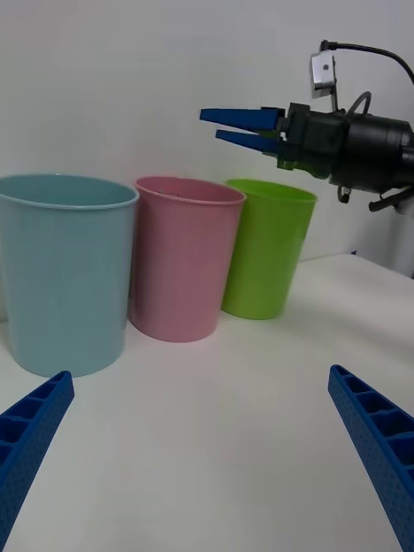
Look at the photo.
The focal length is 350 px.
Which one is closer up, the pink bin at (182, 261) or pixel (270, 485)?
pixel (270, 485)

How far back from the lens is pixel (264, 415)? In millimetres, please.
406

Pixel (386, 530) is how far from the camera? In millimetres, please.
306

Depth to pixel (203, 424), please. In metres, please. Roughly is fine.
0.38

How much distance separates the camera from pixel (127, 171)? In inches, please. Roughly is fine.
22

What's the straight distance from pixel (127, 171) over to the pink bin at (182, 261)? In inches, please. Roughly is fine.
8

